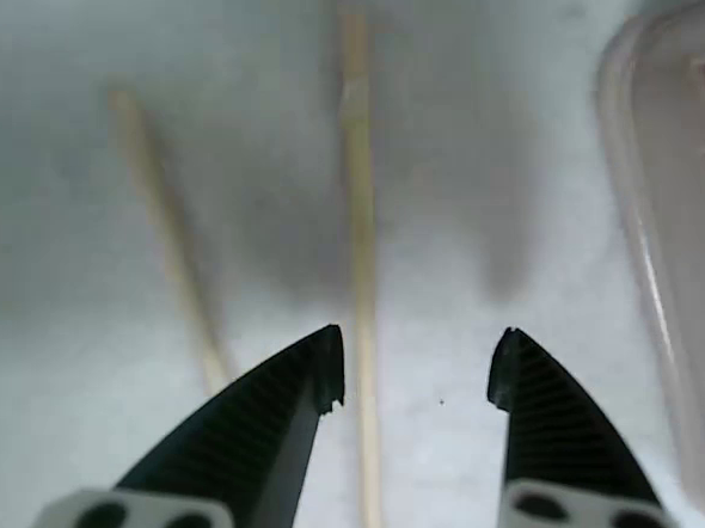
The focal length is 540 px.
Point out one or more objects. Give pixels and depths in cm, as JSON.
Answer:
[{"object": "chopsticks", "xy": [359, 215], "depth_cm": 14.1}, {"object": "basket", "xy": [679, 275], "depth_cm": 14.0}]

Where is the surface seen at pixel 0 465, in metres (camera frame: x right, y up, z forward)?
(-0.098, -0.056, 0.152)

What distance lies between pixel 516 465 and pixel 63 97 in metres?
0.127

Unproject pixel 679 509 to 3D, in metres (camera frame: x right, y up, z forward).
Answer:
(0.104, -0.078, 0.168)

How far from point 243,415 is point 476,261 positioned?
2.97 inches

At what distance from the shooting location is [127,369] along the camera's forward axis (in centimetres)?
14.8

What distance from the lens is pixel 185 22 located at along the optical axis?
0.421 ft

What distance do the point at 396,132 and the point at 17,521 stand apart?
15.4 cm

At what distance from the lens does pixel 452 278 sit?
14.7 centimetres

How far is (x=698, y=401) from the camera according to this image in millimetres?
152

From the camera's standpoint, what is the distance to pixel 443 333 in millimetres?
151

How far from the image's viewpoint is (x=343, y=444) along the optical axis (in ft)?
0.517

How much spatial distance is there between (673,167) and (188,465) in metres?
0.126

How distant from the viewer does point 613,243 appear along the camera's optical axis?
14.7cm

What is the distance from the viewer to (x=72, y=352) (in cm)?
14.6
